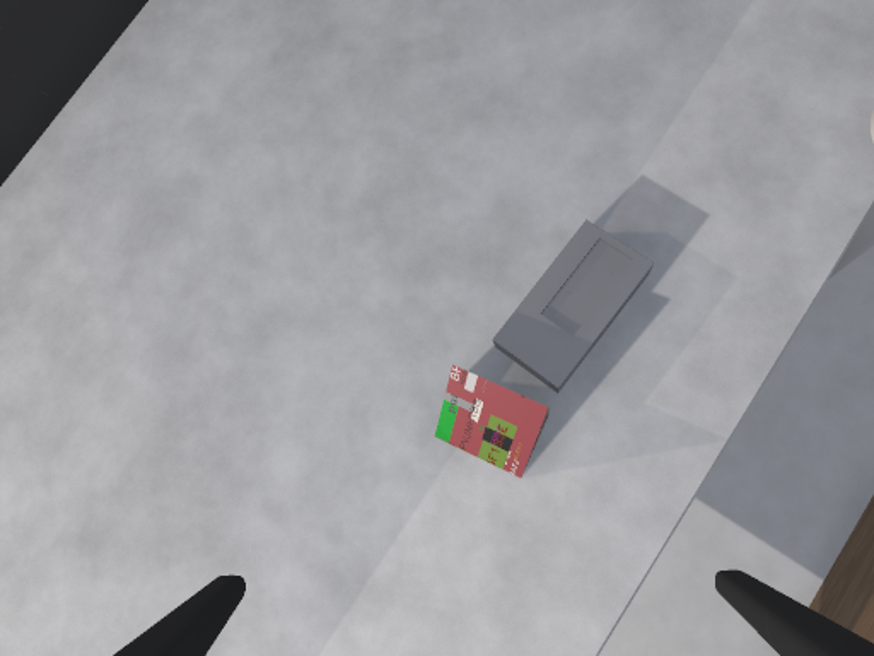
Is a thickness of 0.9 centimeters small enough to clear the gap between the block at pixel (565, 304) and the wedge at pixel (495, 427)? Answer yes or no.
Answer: Yes.
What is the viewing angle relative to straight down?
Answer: Approximately 17°.
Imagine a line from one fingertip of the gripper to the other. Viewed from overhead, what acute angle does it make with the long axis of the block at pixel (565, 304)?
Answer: Approximately 51°.
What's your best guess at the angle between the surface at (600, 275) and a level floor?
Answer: Approximately 0°.
